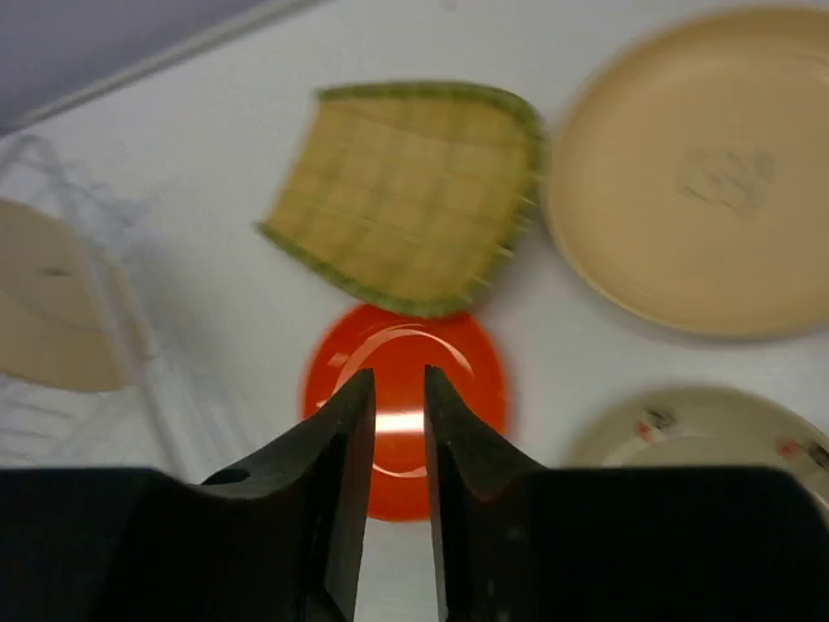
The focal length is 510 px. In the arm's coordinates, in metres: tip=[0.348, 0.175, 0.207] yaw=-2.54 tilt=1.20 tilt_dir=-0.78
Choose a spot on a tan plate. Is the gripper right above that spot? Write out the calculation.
Tan plate: at (689, 200)
Where the gripper would land: (543, 423)
Error right in the image ≈ 0.097 m
Error up in the image ≈ 0.124 m
Image right, in the arm's axes = (cos(yaw), sin(yaw)) = (cos(-2.54), sin(-2.54)) = (-0.824, -0.566)
Image up, in the arm's axes = (-sin(yaw), cos(yaw)) = (0.566, -0.824)
Move = error right · image right + error up · image up = 0.097 · (-0.824, -0.566) + 0.124 · (0.566, -0.824) = (-0.010, -0.157) m
New position = tip + move = (0.348, 0.175) + (-0.010, -0.157) = (0.338, 0.018) m
Distance to move = √((-0.010)² + (-0.157)²) = 0.157 m
Lined up (within 0.02 m)? 0.157 ≥ 0.02, so no
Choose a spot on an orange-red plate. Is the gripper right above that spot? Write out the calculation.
Orange-red plate: at (384, 342)
Where the gripper would land: (543, 423)
Error right in the image ≈ -0.103 m
Error up in the image ≈ 0.059 m
Image right, in the arm's axes = (cos(yaw), sin(yaw)) = (cos(-2.54), sin(-2.54)) = (-0.824, -0.566)
Image up, in the arm's axes = (-sin(yaw), cos(yaw)) = (0.566, -0.824)
Move = error right · image right + error up · image up = -0.103 · (-0.824, -0.566) + 0.059 · (0.566, -0.824) = (0.118, 0.010) m
New position = tip + move = (0.348, 0.175) + (0.118, 0.010) = (0.466, 0.185) m
Distance to move = √(0.118² + 0.010²) = 0.118 m
Lined up (within 0.02 m)? 0.118 ≥ 0.02, so no
